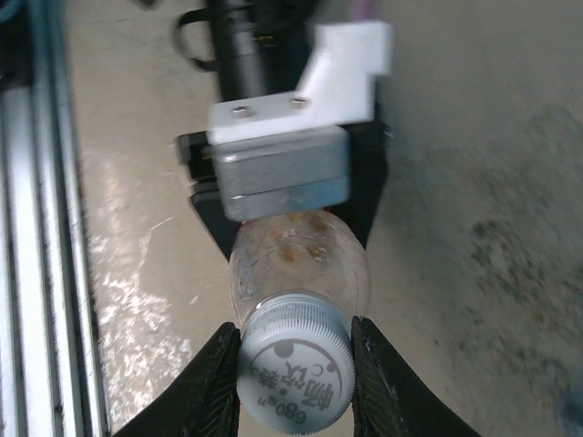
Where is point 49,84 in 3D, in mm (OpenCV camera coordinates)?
(-252, -138, 368)

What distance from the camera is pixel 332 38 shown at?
10.7 centimetres

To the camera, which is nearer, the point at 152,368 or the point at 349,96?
the point at 349,96

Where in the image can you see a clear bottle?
(301, 265)

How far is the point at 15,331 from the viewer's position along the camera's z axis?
320mm

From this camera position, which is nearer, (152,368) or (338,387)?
(338,387)

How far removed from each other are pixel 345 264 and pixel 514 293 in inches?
11.98

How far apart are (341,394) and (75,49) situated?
43.7 cm

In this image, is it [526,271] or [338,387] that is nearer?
[338,387]

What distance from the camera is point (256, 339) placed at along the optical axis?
3.41 inches

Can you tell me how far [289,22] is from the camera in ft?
0.561

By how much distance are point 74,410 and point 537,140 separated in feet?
1.760

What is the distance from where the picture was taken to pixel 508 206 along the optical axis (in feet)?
1.231

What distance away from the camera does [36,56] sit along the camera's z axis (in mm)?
371

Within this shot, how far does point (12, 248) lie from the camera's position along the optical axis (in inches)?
13.18

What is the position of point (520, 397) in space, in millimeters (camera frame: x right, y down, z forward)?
(220, 174, 339)

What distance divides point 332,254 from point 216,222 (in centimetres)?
6.4

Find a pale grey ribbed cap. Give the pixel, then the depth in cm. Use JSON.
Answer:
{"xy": [296, 362], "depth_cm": 8.5}

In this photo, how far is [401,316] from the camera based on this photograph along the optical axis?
0.346 meters
